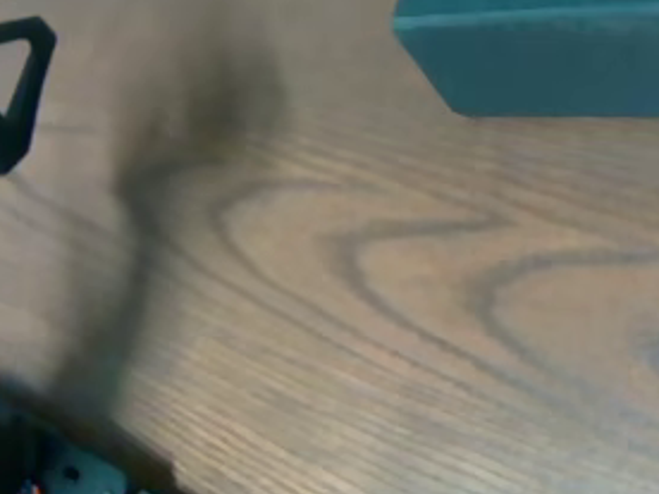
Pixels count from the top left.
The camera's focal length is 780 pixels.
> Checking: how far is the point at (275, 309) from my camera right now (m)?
0.472
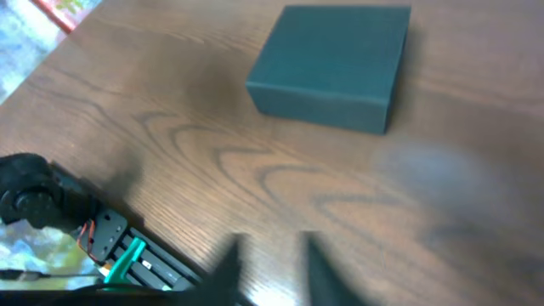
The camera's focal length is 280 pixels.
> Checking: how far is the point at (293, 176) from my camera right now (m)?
0.416
